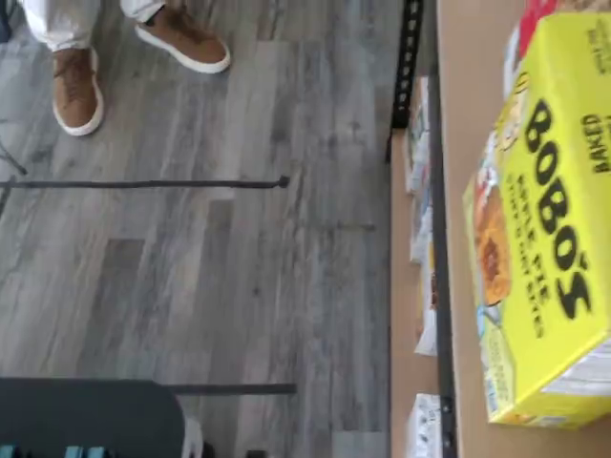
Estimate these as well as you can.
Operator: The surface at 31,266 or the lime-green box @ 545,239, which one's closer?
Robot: lime-green box @ 545,239
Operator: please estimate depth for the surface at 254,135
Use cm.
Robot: 139.7
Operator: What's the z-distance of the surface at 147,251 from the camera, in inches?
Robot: 49.1
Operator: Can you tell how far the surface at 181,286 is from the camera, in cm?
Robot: 119.7
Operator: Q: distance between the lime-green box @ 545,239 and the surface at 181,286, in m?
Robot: 1.024
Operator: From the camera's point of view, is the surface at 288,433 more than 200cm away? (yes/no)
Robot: No
